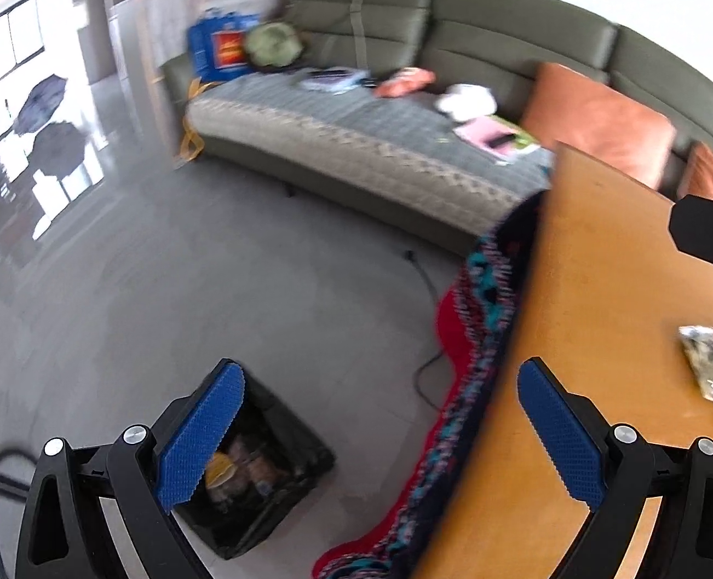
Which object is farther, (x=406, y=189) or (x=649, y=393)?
(x=406, y=189)

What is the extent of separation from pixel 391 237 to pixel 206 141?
90.7 cm

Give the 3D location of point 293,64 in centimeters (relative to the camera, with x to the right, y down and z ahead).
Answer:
(-30.4, -100.1, 126.3)

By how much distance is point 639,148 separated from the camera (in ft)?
2.52

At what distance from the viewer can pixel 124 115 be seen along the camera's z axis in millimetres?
2120

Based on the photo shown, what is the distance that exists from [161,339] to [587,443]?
1156mm

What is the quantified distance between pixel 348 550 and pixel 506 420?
54.4cm

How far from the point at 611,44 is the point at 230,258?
1690mm

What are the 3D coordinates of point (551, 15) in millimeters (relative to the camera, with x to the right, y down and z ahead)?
(711, -1035, 793)

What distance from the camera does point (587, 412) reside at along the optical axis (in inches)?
2.74

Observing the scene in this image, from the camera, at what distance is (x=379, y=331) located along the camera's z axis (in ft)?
3.34

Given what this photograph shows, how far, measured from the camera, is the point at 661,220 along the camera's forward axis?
35.4 cm

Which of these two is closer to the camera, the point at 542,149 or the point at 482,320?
the point at 482,320

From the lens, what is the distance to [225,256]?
46.71 inches

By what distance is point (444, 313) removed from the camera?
82.6 centimetres

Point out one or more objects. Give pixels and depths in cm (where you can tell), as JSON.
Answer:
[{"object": "wooden table", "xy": [600, 311], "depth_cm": 25.9}, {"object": "black-lined trash bin", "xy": [266, 481], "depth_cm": 69.4}, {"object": "black cable", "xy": [416, 376]}]

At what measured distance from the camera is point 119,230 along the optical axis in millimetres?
1279
